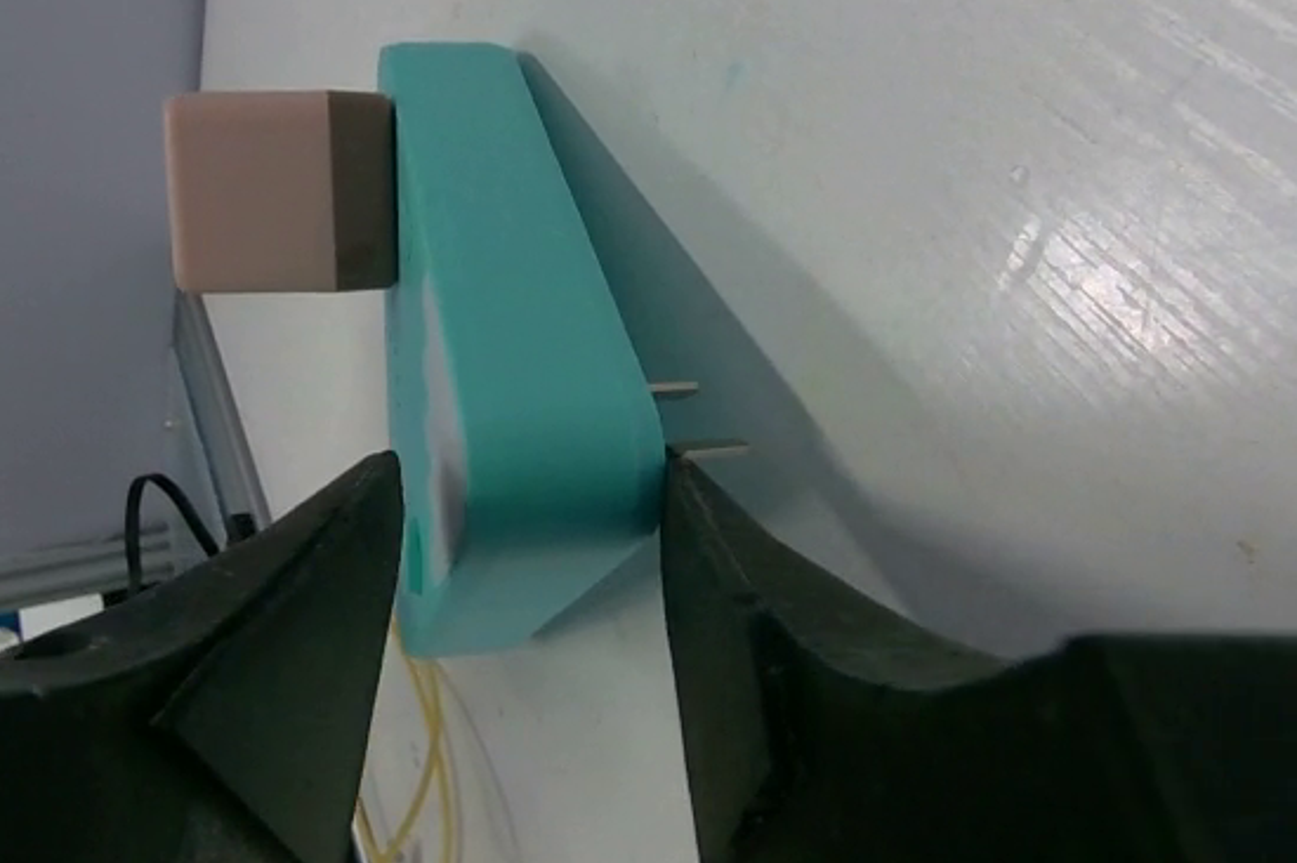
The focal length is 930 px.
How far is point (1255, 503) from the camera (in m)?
0.10
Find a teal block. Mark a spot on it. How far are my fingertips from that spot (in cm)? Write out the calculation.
Where the fingertips would meet: at (528, 474), depth ≈ 14.9 cm
Teal block: at (524, 416), depth ≈ 13.3 cm
Ahead = object depth − fingertip depth = 13.3 − 14.9 = -1.6 cm
Right of the fingertips ≈ 0.0 cm
Down from the fingertips ≈ -1.0 cm
Total distance = √(ahead² + right² + down²) = √((-1.6)² + 0.0² + (-1.0)²) = 1.9 cm
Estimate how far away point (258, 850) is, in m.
0.08
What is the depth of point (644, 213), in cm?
18.3
